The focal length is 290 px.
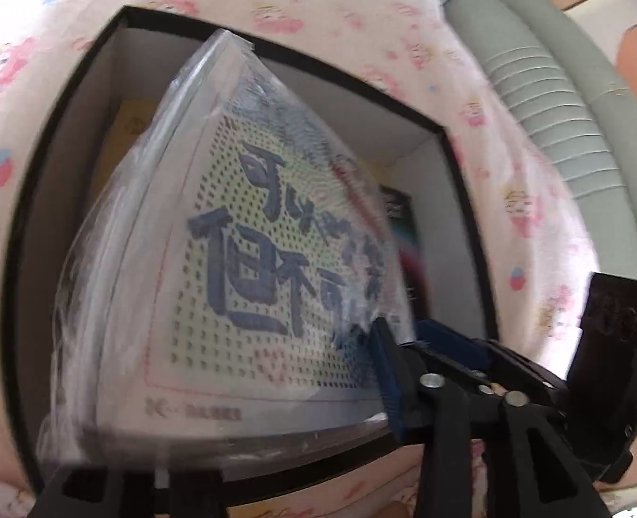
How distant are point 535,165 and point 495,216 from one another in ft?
0.507

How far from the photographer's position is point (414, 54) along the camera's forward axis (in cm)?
41.6

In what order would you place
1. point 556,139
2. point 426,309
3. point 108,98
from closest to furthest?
point 108,98
point 426,309
point 556,139

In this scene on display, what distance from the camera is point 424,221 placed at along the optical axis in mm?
264

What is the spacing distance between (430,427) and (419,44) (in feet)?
2.021

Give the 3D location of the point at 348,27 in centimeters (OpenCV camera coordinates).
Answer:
(5.1, -38.6, 37.0)

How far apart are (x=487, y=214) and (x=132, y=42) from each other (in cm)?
43.4

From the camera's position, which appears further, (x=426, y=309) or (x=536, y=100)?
(x=536, y=100)

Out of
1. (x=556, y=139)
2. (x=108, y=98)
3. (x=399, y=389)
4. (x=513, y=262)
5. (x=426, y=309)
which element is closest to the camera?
(x=399, y=389)

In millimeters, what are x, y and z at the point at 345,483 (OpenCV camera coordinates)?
(24, 200, 201)

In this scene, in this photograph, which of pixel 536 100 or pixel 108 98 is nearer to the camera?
pixel 108 98

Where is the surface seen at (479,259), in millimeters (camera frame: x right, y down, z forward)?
(133, 1, 213)

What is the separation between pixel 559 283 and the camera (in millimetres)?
313

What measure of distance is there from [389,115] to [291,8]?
27.1 cm

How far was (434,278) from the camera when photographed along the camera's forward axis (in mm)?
254

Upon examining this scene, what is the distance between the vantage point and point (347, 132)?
0.261 m

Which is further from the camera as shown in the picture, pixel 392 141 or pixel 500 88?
pixel 500 88

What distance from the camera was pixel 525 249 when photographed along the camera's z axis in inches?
13.19

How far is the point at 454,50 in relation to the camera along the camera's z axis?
0.497 meters

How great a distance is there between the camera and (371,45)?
37.9cm

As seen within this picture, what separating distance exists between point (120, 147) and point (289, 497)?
28.7 cm

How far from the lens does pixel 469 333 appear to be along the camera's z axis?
0.709 ft

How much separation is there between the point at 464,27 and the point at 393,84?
75.7cm
